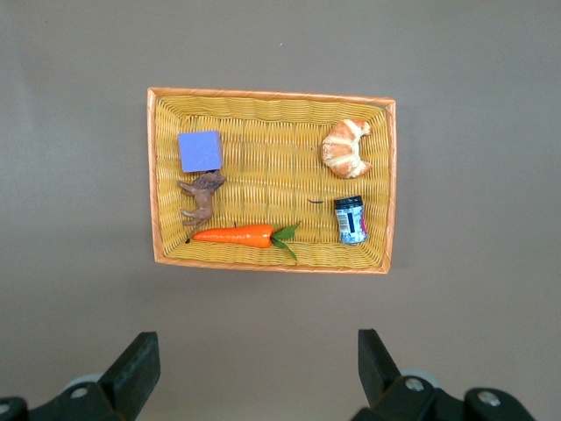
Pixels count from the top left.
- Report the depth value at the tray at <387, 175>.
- roughly 22.0 inches
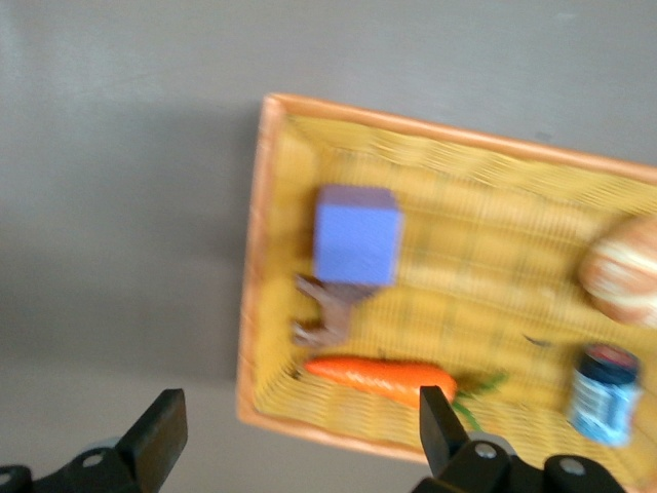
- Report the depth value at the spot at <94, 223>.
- roughly 15.1 inches
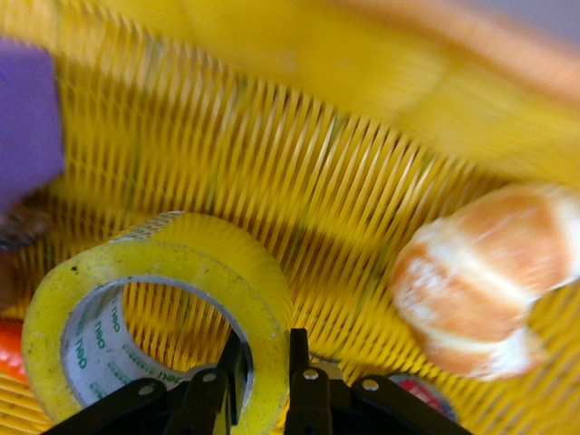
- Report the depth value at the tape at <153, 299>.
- roughly 8.3 inches
